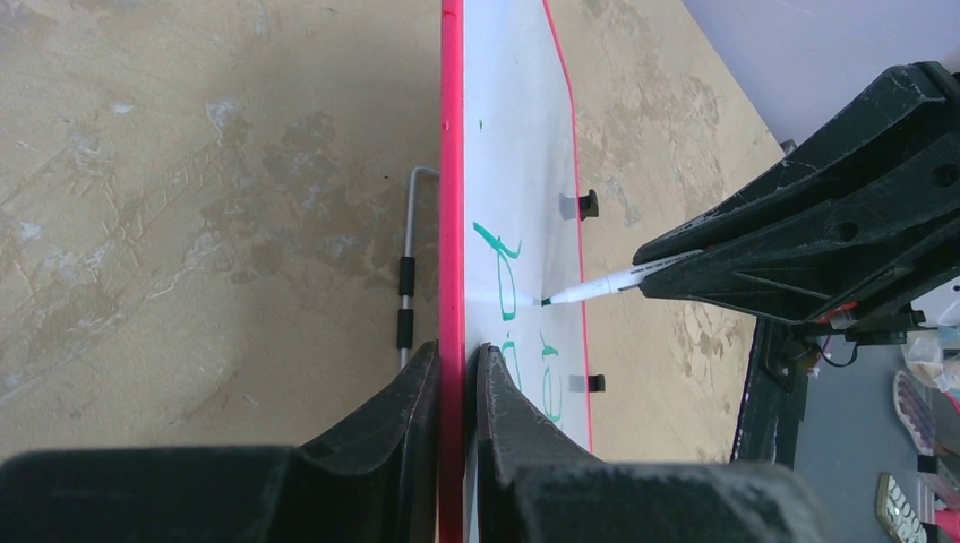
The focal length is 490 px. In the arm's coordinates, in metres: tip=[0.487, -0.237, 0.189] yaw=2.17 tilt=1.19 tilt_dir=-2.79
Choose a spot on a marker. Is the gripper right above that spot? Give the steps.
Marker: at (625, 279)
Going straight down, the gripper lands at: (318, 382)
Offset right in the picture ≈ 0.099 m
Offset up in the picture ≈ 0.044 m
Picture right, in the arm's axes = (cos(yaw), sin(yaw)) = (cos(2.17), sin(2.17)) = (-0.564, 0.826)
Picture up, in the arm's axes = (-sin(yaw), cos(yaw)) = (-0.826, -0.564)
Move = offset right * picture right + offset up * picture up = 0.099 * (-0.564, 0.826) + 0.044 * (-0.826, -0.564) = (-0.092, 0.057) m
New position = tip + move = (0.487, -0.237) + (-0.092, 0.057) = (0.395, -0.180) m
Distance to move = sqrt((-0.092)^2 + 0.057^2) = 0.108 m
Lined up (within 0.02 m)? 0.108 >= 0.02, so no
